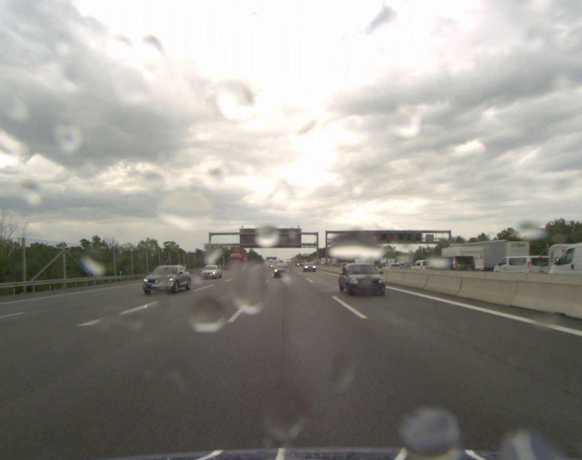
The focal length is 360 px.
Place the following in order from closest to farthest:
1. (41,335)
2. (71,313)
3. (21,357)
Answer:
1. (21,357)
2. (41,335)
3. (71,313)

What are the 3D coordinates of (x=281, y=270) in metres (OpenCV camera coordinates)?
(-1.07, 4.24, 36.85)

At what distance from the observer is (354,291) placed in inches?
689

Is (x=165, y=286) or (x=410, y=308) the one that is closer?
(x=410, y=308)

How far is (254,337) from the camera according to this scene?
7844 mm

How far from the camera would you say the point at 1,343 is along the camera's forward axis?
25.4 feet

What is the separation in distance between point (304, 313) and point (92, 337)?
5.72 meters

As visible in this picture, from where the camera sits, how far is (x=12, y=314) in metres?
13.1

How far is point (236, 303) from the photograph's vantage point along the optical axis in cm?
1459

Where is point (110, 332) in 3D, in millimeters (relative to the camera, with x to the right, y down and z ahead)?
(-4541, 2570, 8827)

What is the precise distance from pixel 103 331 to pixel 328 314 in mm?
6155

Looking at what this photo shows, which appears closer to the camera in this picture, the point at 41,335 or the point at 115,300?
the point at 41,335

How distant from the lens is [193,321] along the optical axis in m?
10.2

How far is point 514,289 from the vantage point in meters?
11.1

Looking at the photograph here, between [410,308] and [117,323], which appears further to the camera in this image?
[410,308]

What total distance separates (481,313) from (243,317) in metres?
6.80

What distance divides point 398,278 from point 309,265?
37.0 meters

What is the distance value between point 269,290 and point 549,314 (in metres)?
13.7

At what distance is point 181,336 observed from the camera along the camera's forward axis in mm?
8183

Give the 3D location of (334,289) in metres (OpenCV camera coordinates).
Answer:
(2.24, 3.18, 19.11)

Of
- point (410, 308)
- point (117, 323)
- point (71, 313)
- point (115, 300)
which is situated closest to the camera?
point (117, 323)

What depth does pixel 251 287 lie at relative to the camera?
76.2 ft

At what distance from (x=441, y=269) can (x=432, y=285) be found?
1033 centimetres
